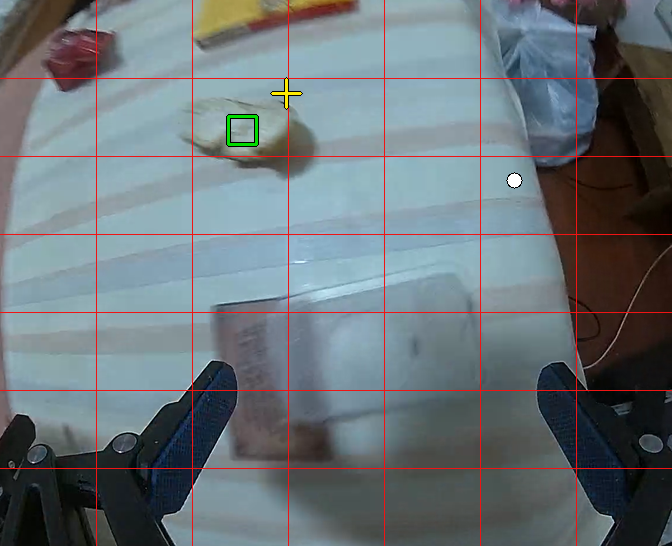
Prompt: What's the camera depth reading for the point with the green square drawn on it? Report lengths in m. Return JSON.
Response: {"estimate_m": 0.161}

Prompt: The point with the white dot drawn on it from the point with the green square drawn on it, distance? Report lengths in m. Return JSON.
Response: {"estimate_m": 0.128}

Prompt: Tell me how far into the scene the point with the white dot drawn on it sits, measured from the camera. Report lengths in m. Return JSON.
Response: {"estimate_m": 0.141}

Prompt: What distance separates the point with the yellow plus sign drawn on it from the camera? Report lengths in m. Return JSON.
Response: {"estimate_m": 0.166}

